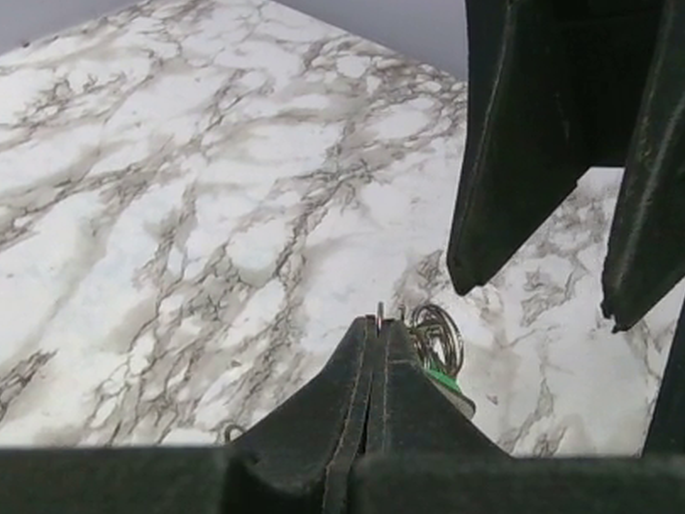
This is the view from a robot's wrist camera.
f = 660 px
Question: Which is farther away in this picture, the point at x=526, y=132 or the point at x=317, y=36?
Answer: the point at x=317, y=36

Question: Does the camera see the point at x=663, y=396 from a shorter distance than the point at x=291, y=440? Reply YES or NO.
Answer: NO

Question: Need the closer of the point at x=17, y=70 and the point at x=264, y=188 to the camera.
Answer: the point at x=264, y=188

